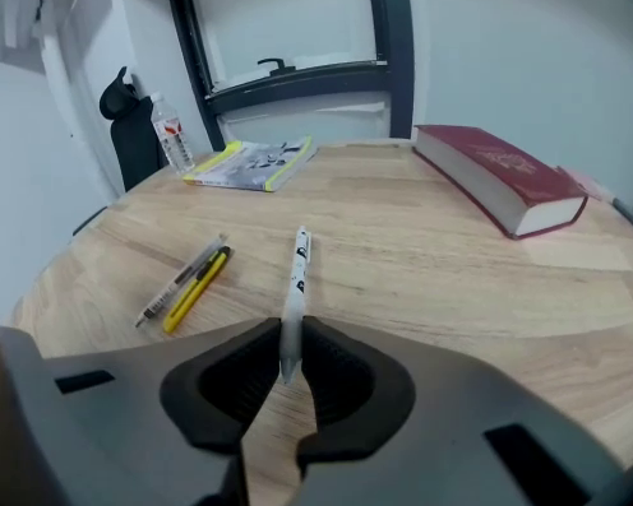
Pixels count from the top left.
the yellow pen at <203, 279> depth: 6.9 inches
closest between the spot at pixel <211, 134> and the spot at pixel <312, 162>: the spot at pixel <312, 162>
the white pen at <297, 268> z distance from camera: 5.6 inches
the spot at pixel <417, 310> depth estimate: 5.7 inches
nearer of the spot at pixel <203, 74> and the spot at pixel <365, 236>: the spot at pixel <365, 236>
